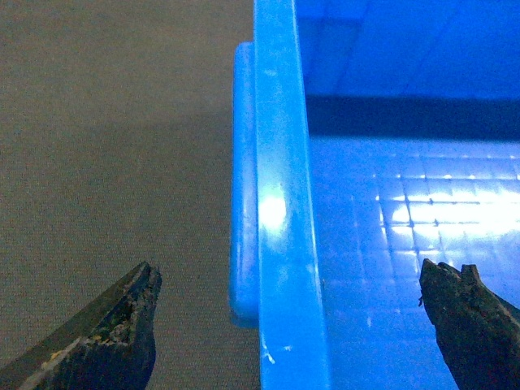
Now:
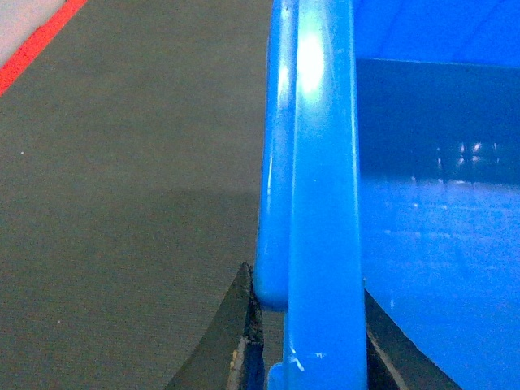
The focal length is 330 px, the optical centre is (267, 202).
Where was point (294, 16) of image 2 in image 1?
moved
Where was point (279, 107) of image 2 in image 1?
moved
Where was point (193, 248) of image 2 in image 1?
[151, 170]
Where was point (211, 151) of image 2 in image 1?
[169, 46]
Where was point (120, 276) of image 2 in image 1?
[55, 210]
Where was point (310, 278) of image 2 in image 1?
moved
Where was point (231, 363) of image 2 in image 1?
on the gripper
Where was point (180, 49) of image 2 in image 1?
out of view
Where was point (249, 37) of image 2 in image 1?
out of view
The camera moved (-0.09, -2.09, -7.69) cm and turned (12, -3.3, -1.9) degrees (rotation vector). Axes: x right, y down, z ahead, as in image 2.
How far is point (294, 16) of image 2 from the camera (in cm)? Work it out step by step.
In image 1: it moved, so can't triangulate
Depth by eye ≈ 8.8 cm
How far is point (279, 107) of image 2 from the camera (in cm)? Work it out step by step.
In image 1: it moved, so can't triangulate
Depth by eye ≈ 7.9 cm
